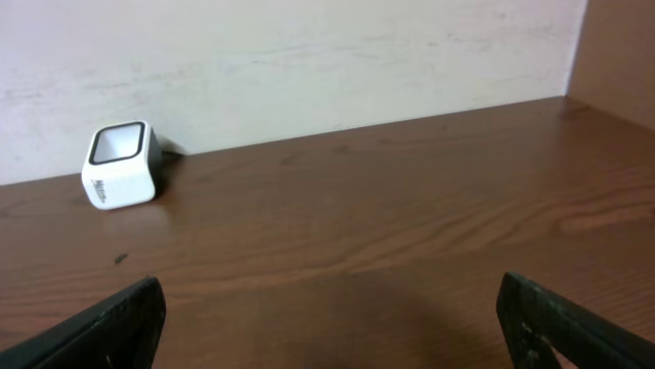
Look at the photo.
what is distance of point column 463, row 233 to the camera -> 347 mm
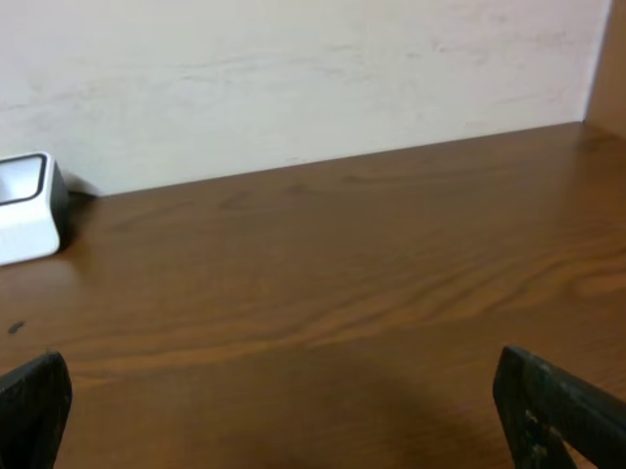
what is distance of point column 148, row 184 to the camera -> 580 mm
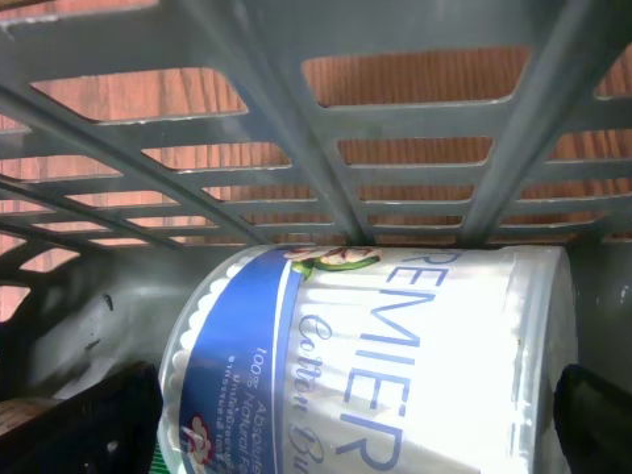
what is distance of point column 246, row 123 to the camera -> 65 mm
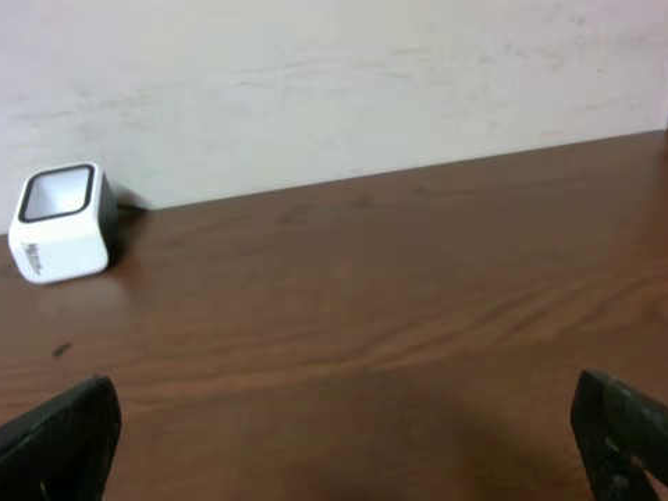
what is distance of point column 194, row 338 to the camera -> 370 mm
